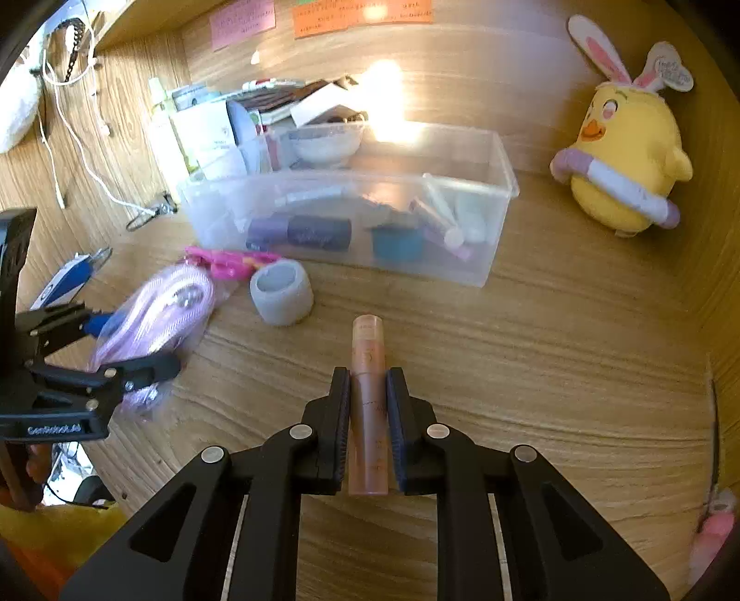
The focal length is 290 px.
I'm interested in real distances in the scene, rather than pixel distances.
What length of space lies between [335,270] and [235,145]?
244 mm

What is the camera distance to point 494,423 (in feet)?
0.391

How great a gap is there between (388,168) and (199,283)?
0.227 meters

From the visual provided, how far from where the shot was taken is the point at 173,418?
0.132 metres

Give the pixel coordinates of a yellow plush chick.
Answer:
(625, 167)

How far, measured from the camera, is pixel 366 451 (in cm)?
10.1

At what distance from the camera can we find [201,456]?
0.062 m

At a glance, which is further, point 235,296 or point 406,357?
point 235,296

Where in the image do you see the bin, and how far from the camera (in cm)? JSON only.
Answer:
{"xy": [500, 155], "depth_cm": 16.5}

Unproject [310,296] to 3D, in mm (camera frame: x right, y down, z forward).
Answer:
(-34, -7, 176)

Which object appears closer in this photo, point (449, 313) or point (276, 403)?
point (276, 403)

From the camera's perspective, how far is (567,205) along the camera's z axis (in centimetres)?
25.8

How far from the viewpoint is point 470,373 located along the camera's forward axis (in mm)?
140

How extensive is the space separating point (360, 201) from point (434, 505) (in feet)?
0.535

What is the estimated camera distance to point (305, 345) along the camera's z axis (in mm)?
163

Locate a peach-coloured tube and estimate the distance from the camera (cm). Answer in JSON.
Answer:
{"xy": [366, 365], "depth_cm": 12.2}

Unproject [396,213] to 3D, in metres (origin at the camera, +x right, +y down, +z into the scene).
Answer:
(0.019, -0.055, 0.161)

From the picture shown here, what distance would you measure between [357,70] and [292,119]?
120mm

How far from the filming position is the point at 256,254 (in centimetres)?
22.0
